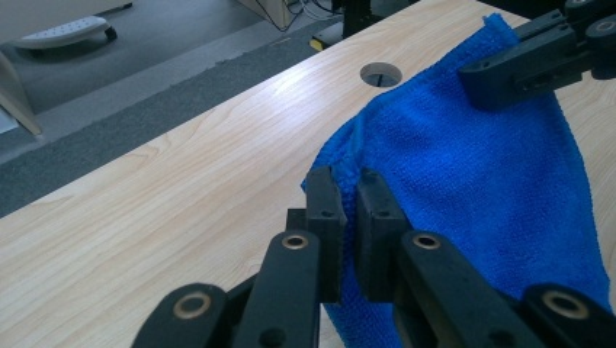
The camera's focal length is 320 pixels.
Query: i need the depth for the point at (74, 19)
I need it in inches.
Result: 42.7
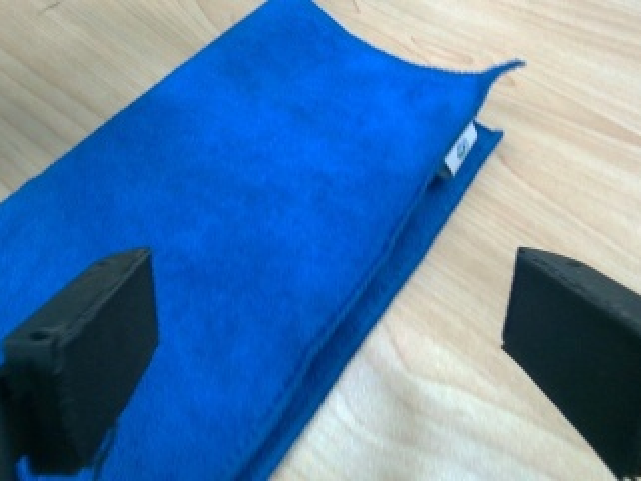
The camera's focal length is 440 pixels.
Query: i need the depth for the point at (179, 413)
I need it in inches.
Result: 5.5
